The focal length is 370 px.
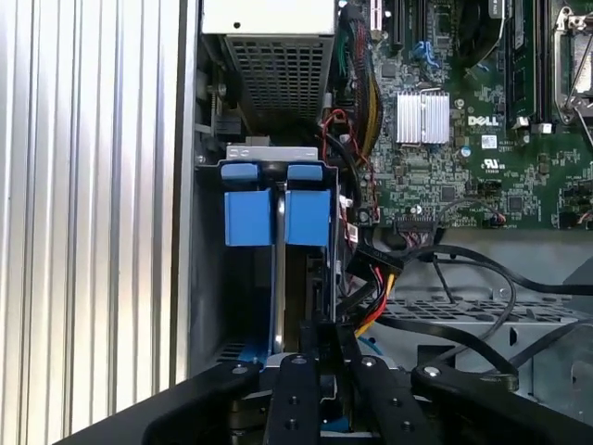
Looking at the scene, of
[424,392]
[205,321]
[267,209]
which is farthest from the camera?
[205,321]

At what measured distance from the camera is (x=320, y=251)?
0.18 m

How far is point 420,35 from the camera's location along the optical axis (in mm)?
311

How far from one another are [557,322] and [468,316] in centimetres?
5.2

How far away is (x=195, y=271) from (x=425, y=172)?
0.21 metres

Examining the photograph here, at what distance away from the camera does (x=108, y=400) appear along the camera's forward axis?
1.059 ft

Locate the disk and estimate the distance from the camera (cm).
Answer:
(248, 217), 17.6 cm

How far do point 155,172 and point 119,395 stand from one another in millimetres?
201

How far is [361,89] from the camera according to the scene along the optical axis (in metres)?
0.25

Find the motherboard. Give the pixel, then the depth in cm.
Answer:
[463,139], 31.0 cm

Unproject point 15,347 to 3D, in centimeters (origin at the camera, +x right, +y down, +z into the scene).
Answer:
(-25.1, 10.7, 32.4)

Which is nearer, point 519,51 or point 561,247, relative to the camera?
point 519,51

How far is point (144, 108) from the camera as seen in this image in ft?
1.10

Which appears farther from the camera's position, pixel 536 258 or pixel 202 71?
pixel 536 258

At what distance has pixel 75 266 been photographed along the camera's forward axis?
32.8 cm

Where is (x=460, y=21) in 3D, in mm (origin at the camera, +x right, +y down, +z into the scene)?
(132, -166, 293)

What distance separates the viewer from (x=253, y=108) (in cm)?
25.4

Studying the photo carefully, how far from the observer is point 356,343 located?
0.426 feet

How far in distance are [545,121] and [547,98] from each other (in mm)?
20
